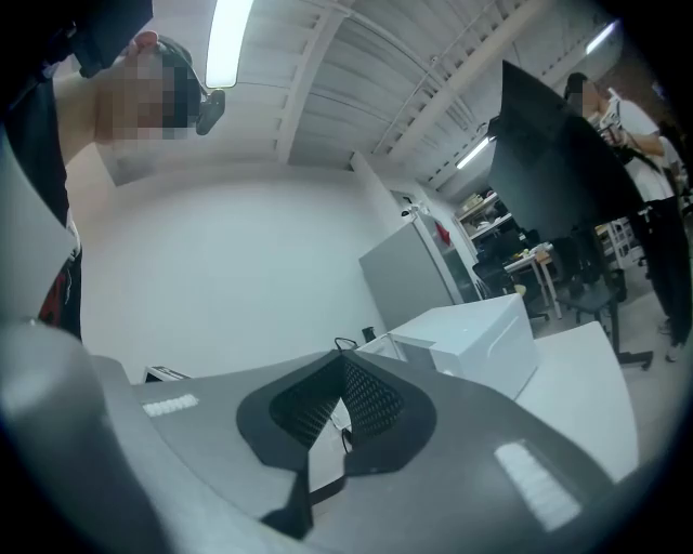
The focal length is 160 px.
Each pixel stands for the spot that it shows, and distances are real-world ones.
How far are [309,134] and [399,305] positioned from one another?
6.231 feet

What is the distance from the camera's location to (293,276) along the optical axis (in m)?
1.11

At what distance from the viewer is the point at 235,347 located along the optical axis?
31.62 inches

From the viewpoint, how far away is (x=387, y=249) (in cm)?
107.2

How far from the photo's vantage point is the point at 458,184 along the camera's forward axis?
2.67 metres

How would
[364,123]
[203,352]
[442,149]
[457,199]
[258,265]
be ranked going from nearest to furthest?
[203,352] → [258,265] → [364,123] → [442,149] → [457,199]

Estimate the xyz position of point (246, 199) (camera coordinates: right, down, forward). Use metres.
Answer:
(-0.840, -0.615, 1.175)

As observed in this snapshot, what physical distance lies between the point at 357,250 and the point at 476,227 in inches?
109.55

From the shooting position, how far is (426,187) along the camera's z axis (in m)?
2.80

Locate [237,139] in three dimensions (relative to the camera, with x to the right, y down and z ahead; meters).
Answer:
(-1.036, -1.274, 1.116)

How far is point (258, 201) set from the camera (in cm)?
121.5

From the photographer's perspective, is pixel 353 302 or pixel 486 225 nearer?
pixel 353 302

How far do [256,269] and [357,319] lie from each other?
79.7 cm

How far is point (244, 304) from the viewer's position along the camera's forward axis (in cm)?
91.4

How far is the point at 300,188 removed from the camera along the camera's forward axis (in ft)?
4.80

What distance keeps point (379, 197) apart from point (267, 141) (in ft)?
4.34

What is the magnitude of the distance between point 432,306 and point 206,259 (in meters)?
1.47

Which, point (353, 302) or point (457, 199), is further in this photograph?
point (457, 199)

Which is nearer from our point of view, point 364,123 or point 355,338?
point 355,338

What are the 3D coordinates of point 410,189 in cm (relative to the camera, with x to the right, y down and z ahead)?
(87.7, -114.6, 202.6)

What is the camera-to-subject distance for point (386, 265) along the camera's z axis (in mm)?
1098

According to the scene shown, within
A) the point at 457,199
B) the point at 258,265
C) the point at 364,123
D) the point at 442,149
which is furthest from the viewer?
the point at 457,199

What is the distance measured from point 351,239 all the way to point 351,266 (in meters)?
0.28
